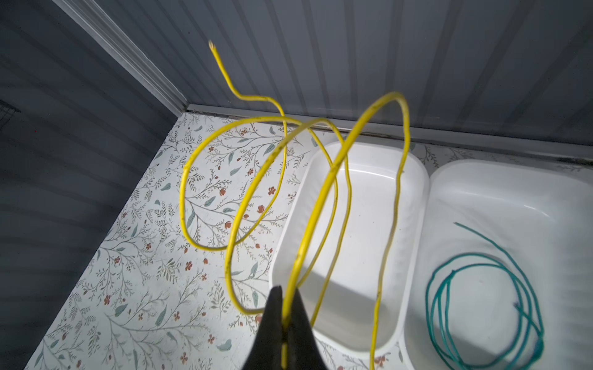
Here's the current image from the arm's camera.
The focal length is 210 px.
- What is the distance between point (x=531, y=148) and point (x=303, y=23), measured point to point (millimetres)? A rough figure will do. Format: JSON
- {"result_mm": 367}
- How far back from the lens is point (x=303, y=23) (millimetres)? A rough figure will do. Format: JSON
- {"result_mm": 302}
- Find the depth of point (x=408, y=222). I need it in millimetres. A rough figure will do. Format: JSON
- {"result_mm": 298}
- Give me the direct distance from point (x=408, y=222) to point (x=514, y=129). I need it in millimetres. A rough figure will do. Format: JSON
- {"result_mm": 213}
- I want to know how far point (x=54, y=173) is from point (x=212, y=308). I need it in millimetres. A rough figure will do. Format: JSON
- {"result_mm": 457}
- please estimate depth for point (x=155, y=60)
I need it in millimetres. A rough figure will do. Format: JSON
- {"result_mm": 538}
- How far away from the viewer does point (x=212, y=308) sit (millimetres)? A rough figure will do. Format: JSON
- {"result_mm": 357}
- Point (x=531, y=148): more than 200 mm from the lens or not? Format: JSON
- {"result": true}
